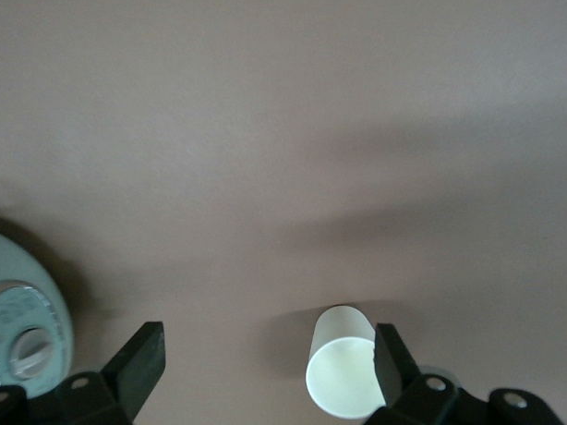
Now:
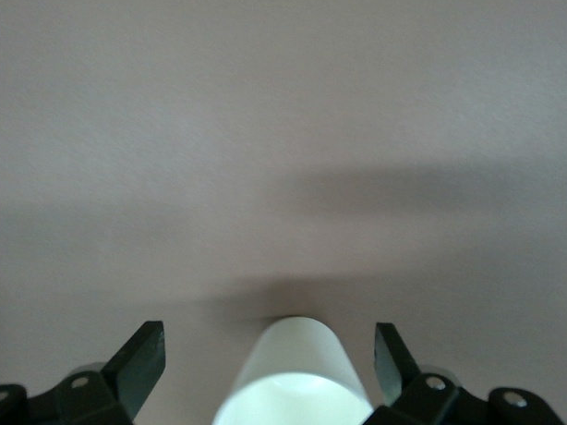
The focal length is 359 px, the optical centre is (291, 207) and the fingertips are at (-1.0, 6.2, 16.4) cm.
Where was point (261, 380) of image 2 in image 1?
[321, 348]
